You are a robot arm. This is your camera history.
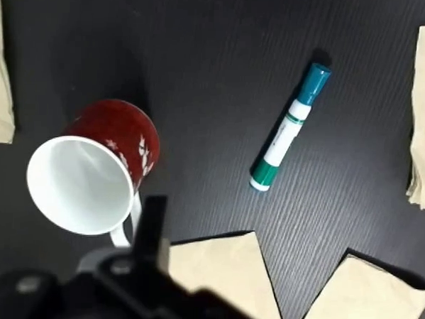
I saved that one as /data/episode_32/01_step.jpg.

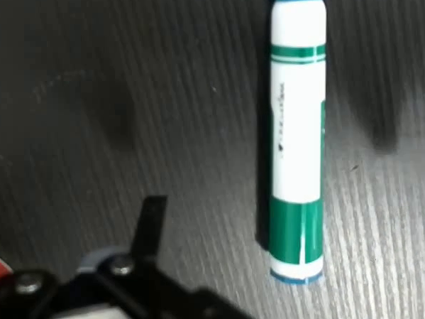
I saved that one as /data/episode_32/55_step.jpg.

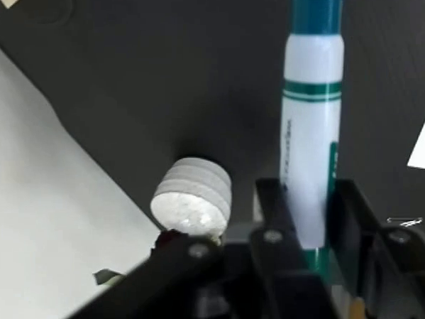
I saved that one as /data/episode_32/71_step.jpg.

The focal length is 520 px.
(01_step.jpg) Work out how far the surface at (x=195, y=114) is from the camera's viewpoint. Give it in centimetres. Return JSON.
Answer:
{"result_cm": 49.2}
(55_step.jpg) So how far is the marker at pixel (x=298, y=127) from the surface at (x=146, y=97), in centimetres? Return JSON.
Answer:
{"result_cm": 5.4}
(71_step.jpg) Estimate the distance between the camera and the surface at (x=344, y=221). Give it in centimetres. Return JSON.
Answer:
{"result_cm": 14.7}
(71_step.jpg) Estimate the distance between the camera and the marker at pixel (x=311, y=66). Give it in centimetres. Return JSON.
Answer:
{"result_cm": 14.9}
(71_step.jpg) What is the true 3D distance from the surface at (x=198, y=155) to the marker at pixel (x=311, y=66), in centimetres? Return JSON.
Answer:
{"result_cm": 37.3}
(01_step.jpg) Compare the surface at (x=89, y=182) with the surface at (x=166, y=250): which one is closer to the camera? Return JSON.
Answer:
{"result": "surface at (x=166, y=250)"}
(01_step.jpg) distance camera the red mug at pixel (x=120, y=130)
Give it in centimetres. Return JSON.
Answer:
{"result_cm": 44.8}
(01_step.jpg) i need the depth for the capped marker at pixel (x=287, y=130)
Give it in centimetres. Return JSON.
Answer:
{"result_cm": 46.9}
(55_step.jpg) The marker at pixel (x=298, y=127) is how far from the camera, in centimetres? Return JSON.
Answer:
{"result_cm": 16.9}
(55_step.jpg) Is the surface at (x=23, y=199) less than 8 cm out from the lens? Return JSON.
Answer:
{"result": false}
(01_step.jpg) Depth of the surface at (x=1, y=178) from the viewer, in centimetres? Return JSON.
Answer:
{"result_cm": 56.1}
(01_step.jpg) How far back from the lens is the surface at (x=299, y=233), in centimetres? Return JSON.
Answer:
{"result_cm": 53.5}
